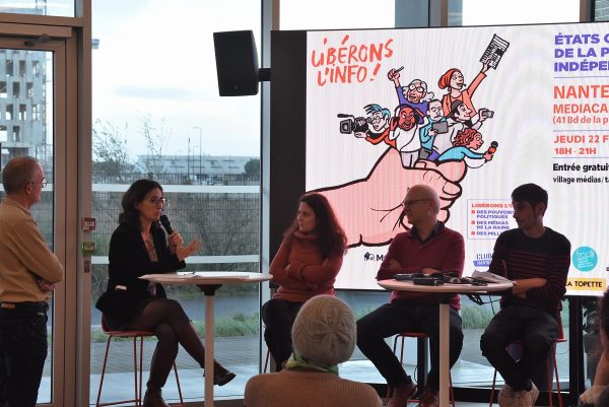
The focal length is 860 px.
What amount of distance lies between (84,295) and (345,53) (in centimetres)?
230

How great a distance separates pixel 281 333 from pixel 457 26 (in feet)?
7.36

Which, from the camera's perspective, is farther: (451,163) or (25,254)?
(451,163)

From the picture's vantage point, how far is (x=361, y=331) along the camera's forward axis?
17.0 ft

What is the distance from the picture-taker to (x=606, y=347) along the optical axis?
2.58 meters

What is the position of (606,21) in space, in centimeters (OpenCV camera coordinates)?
(190, -114, 538)

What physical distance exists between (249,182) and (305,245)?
32.3 inches

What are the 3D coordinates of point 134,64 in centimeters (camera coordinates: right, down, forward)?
(-114, -93, 573)

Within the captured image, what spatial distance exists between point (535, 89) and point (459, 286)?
170cm

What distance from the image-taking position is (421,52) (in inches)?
218

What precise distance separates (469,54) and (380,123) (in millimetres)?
719

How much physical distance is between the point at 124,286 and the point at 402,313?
1663 millimetres

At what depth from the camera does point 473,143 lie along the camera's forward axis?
18.0 ft

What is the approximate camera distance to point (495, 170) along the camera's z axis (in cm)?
544

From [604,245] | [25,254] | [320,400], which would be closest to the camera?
[320,400]

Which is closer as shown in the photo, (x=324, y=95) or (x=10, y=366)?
(x=10, y=366)

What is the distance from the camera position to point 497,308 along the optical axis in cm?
569

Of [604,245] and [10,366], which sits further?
[604,245]

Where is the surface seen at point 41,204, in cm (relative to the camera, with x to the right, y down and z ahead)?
(-169, 1, 549)

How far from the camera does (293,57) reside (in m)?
5.62

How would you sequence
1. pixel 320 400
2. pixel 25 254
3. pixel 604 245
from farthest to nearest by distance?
pixel 604 245
pixel 25 254
pixel 320 400

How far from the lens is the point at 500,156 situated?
544 cm

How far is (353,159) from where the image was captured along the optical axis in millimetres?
5582
